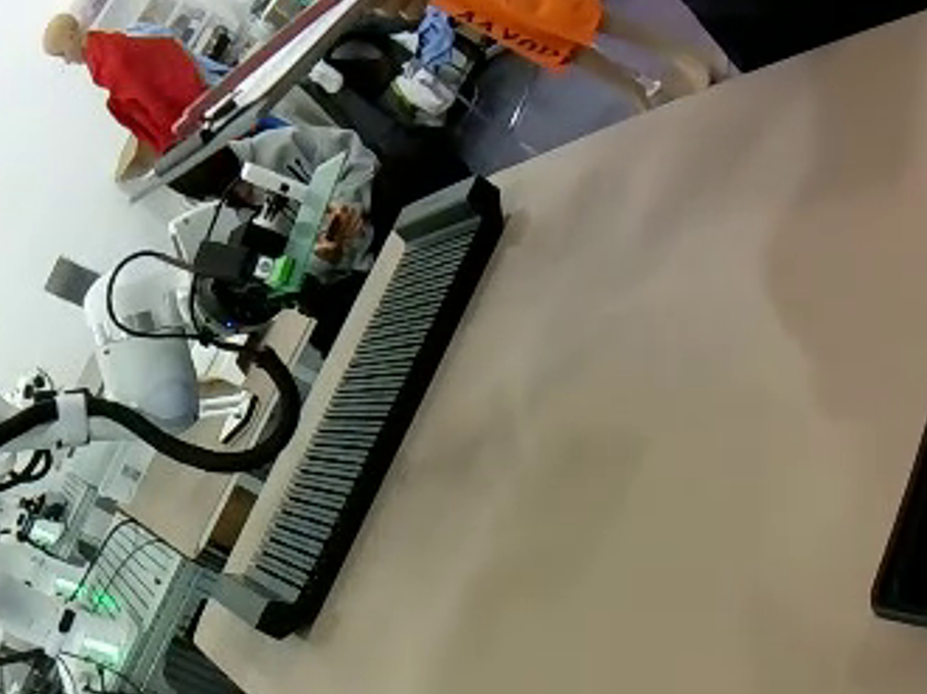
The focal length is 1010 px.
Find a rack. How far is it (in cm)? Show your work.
Position in the image: (360, 408)
Edge pixels: (254, 625), (470, 180)
Span in pixels = √((470 - 254)² + (625 - 180)²) = 495 px
Actual span ≈ 47.9 cm
Distance = focal length × actual span / span in pixels = 1010 × 47.9 / 495 = 97.7 cm
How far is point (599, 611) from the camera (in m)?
0.558
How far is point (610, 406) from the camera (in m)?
0.642
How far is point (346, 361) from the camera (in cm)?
117.5
